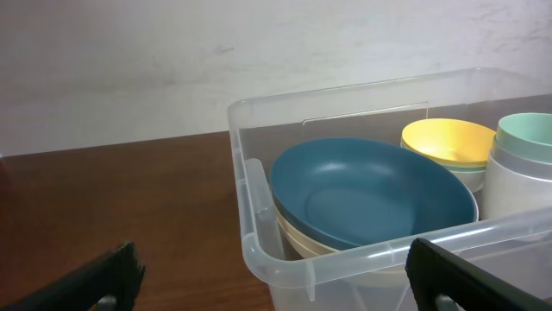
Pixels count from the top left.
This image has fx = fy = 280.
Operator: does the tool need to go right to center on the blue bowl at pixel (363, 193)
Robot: yes
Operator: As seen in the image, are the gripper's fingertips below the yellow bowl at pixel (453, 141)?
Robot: yes
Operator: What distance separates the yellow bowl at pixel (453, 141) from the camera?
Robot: roughly 15.9 in
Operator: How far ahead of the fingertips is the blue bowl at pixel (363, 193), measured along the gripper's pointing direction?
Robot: roughly 8.7 in
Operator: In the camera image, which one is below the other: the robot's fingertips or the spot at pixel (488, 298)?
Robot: the spot at pixel (488, 298)
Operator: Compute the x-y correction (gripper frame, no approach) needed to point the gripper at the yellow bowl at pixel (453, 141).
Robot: right: 10.1 in, down: 3.4 in
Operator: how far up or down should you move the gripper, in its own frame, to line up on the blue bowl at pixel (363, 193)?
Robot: down: 4.8 in
